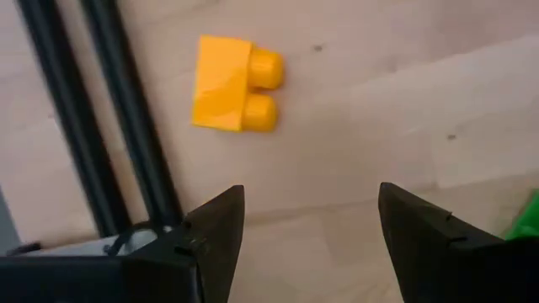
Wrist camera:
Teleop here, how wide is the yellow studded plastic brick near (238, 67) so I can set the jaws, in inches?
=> Approximately 2.2 in.
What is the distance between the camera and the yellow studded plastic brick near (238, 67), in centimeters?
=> Approximately 18.8 cm.
